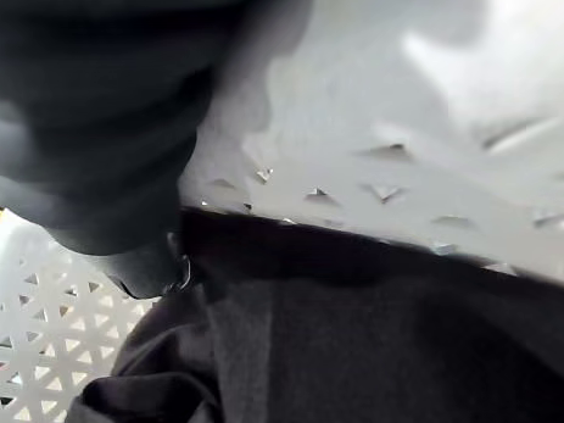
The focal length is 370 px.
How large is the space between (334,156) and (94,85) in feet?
0.118

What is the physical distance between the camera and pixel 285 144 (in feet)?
0.208

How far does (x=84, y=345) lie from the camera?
0.144 meters

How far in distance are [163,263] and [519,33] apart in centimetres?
8.0

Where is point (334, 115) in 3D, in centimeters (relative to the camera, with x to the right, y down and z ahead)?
(0.8, -1.4, 5.5)

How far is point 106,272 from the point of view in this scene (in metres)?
0.088

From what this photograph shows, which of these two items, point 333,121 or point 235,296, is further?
point 235,296

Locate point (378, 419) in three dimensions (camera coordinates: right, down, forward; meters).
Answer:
(0.016, 0.035, 0.061)

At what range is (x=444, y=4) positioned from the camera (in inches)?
1.64

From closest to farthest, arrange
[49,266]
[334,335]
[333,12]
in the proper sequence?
[333,12] → [334,335] → [49,266]

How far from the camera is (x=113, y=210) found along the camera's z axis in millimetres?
65

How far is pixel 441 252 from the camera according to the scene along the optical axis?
72 mm

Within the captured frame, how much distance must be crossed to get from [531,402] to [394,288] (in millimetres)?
28

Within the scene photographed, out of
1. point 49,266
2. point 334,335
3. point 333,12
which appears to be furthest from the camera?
point 49,266

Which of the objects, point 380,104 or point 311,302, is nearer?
point 380,104

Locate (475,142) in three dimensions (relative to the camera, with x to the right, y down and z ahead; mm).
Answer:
(26, -9, 49)

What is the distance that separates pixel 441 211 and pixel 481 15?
0.102ft

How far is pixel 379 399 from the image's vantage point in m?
0.062

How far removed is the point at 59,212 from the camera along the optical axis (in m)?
0.062

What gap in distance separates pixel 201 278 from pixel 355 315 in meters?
0.039

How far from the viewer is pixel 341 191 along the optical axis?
69 mm

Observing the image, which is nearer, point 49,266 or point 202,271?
point 202,271
